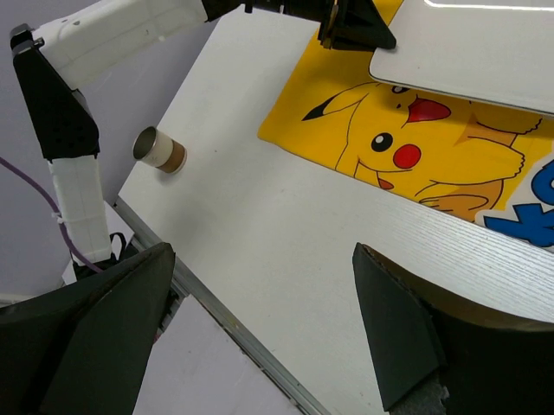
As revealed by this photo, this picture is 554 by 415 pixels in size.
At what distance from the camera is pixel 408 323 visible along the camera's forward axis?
0.090 m

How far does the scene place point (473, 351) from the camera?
0.060 m

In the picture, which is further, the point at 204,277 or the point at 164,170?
the point at 164,170

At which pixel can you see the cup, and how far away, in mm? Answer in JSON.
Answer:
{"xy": [160, 151], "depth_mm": 668}

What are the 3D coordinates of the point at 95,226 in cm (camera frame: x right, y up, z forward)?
(-27.2, -2.0, 50.4)

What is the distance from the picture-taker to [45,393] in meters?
0.070

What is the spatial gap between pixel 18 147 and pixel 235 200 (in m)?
0.490

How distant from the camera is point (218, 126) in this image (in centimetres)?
68.9

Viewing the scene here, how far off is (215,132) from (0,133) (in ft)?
1.402

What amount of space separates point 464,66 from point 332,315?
34.0 cm

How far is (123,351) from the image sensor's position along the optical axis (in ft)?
0.335

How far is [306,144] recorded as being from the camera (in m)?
0.541

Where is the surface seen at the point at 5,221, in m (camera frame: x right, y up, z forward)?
(-0.595, -0.020, 0.733)

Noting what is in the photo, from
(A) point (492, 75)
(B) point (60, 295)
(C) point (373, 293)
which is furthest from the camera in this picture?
(A) point (492, 75)

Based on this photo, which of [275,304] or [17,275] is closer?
[275,304]

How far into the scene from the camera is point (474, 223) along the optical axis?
14.60 inches

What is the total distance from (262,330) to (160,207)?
370 mm

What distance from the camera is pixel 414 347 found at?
0.086 metres
